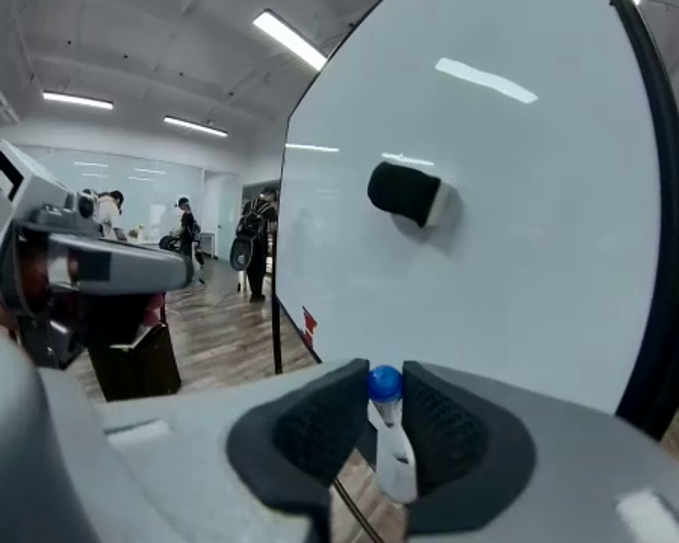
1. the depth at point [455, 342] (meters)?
About 0.217 meters
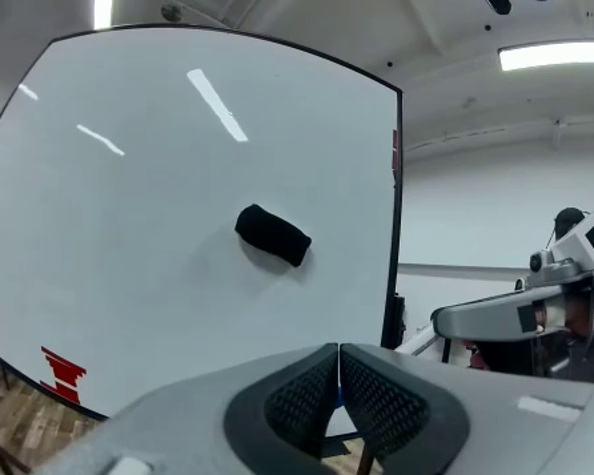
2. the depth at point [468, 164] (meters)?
About 2.148 meters
